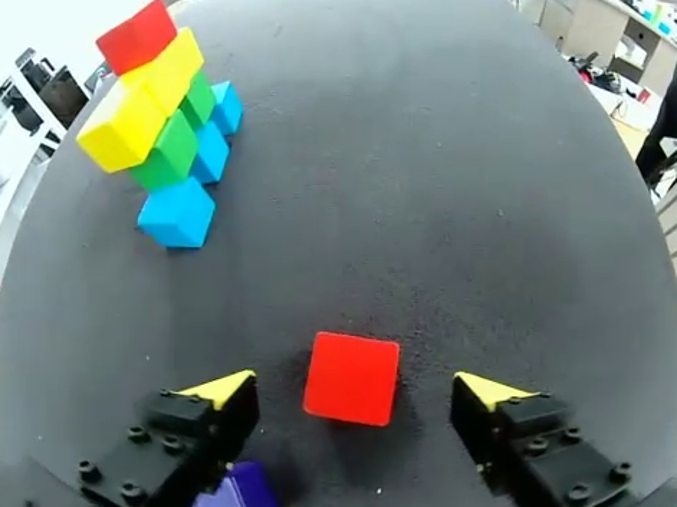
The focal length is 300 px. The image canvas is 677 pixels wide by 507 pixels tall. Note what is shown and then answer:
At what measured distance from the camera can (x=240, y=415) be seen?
0.094 meters

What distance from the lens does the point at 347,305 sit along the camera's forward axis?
14.0 centimetres

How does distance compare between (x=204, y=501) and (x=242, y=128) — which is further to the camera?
(x=242, y=128)

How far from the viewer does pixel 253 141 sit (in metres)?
0.196

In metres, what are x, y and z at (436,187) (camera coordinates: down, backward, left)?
(-0.038, -0.162, -0.055)

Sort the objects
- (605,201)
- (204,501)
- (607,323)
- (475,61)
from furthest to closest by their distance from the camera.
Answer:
(475,61), (605,201), (607,323), (204,501)

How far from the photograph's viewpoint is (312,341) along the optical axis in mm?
134

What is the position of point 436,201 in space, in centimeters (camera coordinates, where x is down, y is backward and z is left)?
(-2.9, -15.8, -5.3)

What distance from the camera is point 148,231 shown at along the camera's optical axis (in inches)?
5.80

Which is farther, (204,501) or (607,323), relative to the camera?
(607,323)

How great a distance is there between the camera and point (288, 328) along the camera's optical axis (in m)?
0.138

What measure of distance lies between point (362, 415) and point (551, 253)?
0.130 m

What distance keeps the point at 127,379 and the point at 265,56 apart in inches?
11.88

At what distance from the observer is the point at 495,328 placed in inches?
4.95

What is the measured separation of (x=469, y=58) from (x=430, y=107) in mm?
102

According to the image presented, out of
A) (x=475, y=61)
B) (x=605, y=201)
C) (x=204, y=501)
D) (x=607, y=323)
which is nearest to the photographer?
(x=204, y=501)

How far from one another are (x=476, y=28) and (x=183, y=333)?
41.0cm

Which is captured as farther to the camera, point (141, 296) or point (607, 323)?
point (141, 296)

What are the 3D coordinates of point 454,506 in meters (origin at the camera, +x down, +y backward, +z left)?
(0.112, -0.092, -0.050)

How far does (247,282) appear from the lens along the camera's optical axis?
151 millimetres

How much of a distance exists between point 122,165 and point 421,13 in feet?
1.197

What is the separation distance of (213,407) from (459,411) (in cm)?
8.5

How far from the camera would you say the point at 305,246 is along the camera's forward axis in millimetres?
155
